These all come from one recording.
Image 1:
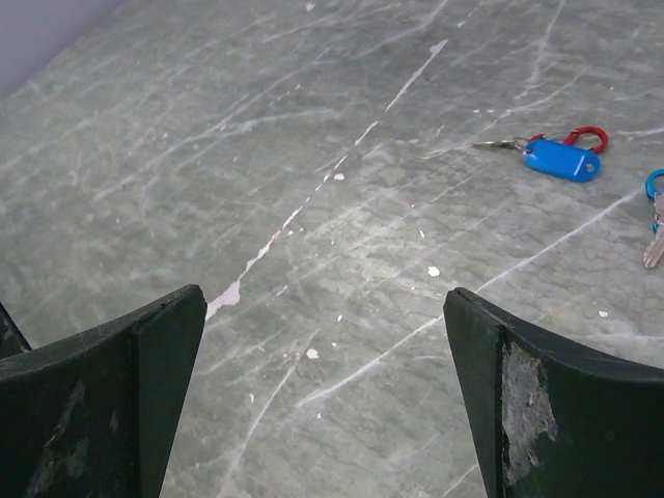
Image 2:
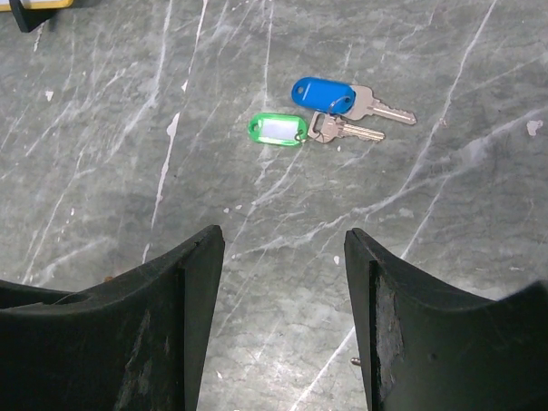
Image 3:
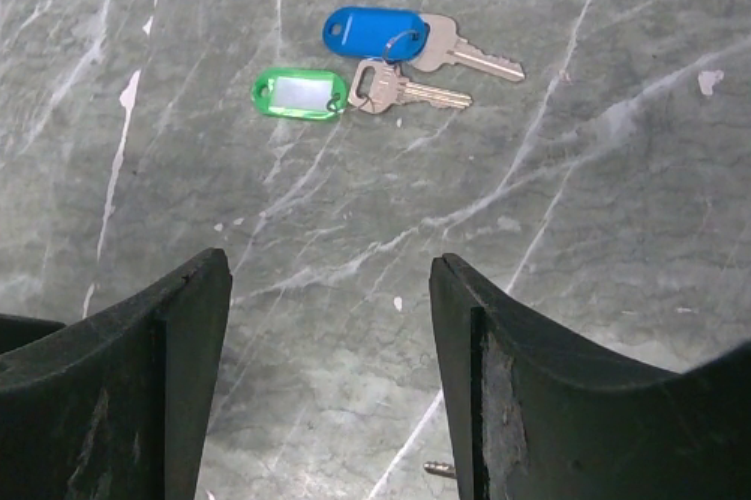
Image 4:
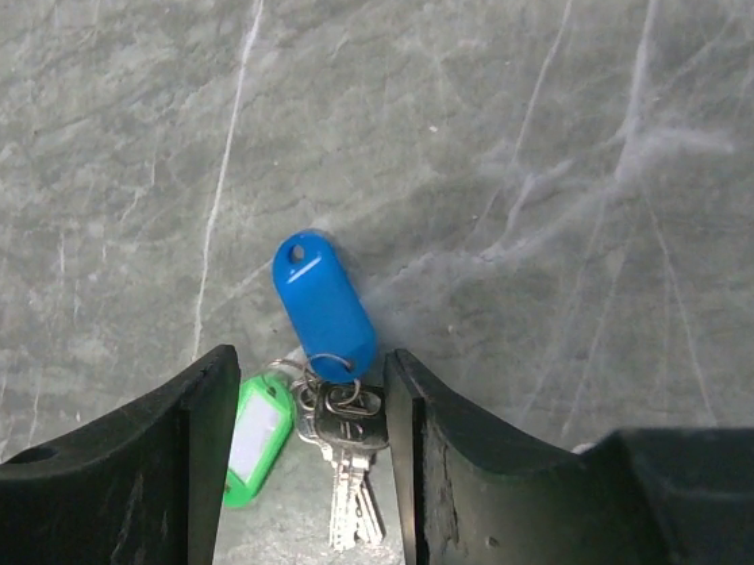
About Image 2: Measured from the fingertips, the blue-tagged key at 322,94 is 13.3 cm away.
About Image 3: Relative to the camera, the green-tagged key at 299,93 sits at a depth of 26.6 cm.
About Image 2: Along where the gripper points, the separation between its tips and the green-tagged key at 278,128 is 12.0 cm.
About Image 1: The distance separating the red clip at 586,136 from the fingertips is 24.4 cm.
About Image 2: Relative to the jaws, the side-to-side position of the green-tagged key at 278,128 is 1.1 cm to the left.
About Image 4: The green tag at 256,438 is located 4.3 cm from the end effector's fingertips.
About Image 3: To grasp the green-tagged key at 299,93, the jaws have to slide left.
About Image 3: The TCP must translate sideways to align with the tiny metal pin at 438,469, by 3.7 cm to the right.
